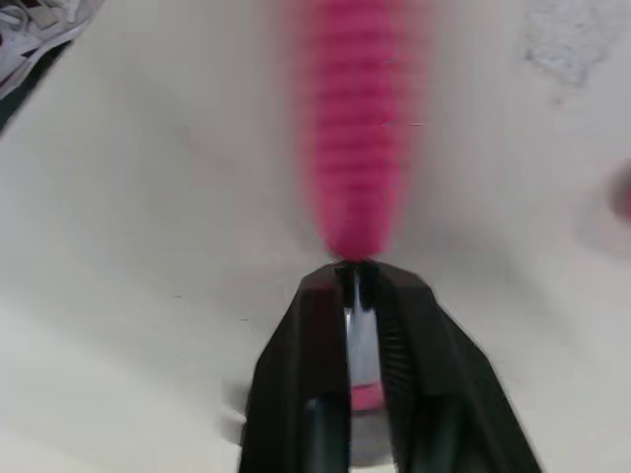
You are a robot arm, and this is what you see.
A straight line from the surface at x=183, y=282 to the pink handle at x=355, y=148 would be 6.6 cm long.
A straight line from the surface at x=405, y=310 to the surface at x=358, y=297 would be 1.7 cm long.
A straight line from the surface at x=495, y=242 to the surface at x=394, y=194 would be 3.9 cm long.
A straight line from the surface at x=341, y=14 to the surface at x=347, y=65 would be 0.8 cm long.
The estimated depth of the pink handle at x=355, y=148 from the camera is 7.6 cm.
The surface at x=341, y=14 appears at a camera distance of 6.3 cm.
